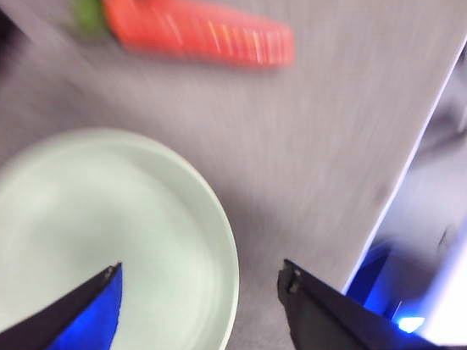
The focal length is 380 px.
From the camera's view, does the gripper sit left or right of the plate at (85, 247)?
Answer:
right
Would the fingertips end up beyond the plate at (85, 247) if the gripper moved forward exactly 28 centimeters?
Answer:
yep
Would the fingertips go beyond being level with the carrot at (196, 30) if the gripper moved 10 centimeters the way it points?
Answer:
nope
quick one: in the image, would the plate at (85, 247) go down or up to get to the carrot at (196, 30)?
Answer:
up
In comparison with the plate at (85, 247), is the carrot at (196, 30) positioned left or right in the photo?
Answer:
right
